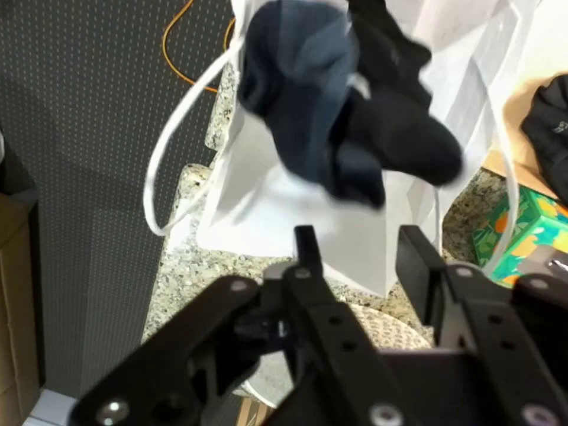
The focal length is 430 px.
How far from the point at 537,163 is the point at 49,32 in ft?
5.194

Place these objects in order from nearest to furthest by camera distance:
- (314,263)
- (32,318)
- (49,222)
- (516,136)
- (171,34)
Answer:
(314,263)
(516,136)
(171,34)
(49,222)
(32,318)

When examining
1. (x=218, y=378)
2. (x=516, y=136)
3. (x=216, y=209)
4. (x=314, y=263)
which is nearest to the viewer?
(x=218, y=378)

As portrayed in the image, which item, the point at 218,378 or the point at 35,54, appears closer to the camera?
the point at 218,378

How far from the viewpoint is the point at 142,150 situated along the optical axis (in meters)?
1.753

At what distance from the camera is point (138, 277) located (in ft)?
7.281

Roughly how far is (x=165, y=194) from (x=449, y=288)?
182.8 centimetres

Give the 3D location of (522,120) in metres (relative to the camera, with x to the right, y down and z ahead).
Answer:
(0.304, -0.118, 0.556)

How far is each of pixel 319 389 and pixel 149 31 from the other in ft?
5.214

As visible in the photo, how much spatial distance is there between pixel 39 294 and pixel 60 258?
1.300 feet

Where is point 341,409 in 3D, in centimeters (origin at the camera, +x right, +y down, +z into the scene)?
(1.0, 3.3, 7.2)

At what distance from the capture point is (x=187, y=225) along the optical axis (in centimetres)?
61.5

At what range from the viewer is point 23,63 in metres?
1.592

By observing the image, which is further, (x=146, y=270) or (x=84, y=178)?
(x=146, y=270)

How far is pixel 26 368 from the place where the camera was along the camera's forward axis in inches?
102.32

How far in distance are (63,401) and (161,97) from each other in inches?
104.32

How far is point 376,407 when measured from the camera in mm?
71

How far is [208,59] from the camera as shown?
58.62 inches

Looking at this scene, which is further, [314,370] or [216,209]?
[216,209]

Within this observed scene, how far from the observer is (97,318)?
250.3 centimetres

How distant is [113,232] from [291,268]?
6.873 ft

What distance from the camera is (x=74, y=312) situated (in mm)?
2510

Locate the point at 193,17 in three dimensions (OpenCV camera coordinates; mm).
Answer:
(-294, -638, 1413)
